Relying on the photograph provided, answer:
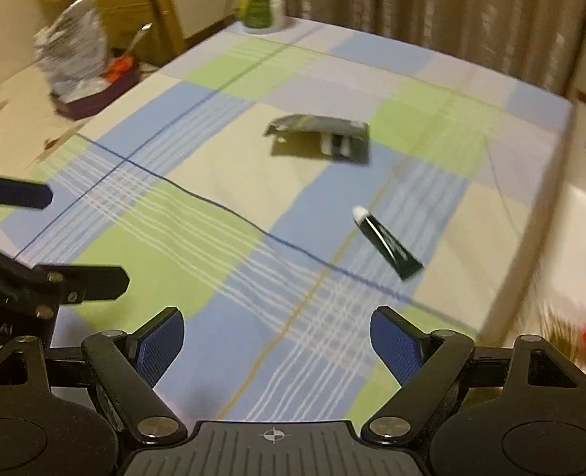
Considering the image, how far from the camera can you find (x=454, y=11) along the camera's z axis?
1.244m

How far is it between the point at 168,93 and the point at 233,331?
1.293ft

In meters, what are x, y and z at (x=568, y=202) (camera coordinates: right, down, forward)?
(0.314, -0.036, 0.368)

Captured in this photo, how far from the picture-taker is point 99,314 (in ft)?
1.041

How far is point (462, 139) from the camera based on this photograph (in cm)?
44.1

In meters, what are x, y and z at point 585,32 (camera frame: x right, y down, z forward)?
(1.015, -0.678, 0.933)

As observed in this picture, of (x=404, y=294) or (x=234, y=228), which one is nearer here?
(x=404, y=294)

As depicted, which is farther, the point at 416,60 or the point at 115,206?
the point at 416,60

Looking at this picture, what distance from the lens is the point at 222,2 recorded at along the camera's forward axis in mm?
1177

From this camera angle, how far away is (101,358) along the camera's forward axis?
3.08 inches

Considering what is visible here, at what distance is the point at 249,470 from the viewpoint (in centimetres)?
4.7

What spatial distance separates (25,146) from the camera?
0.975 metres

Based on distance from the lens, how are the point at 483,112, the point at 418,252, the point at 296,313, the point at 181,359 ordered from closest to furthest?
1. the point at 181,359
2. the point at 296,313
3. the point at 418,252
4. the point at 483,112

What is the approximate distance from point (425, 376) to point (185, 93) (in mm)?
547

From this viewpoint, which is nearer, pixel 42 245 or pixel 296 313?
pixel 296 313

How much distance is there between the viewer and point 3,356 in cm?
6.7

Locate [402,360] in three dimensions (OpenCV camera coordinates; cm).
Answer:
(3.2, 3.6, 10.9)

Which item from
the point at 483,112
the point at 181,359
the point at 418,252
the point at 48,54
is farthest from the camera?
the point at 48,54

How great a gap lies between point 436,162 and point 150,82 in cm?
44.2

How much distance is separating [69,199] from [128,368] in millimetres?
410

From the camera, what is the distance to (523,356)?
3.07 inches

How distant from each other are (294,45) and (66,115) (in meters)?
0.817

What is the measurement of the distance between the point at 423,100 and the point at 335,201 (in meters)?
0.229
